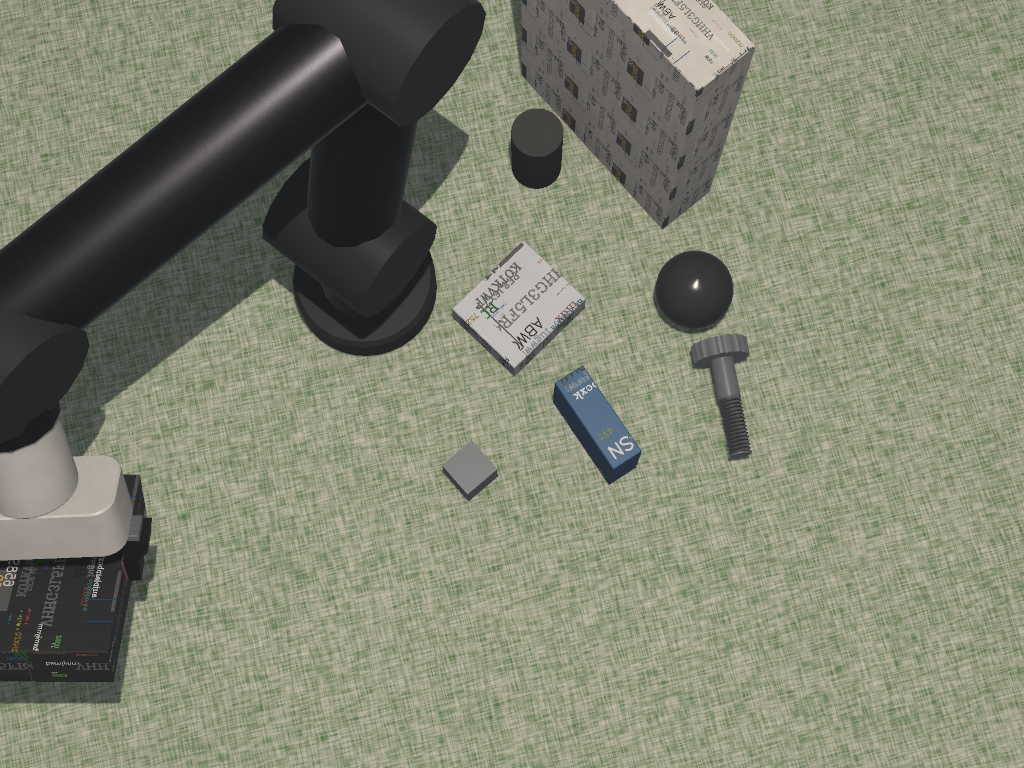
Of the surface at [117, 560] and the surface at [281, 261], the more remote from the camera is the surface at [281, 261].
From the lens, the box at [519, 308] is about 4ft away.
The block at [470, 470] and the surface at [31, 290] differ in depth, and the closer of them is the surface at [31, 290].
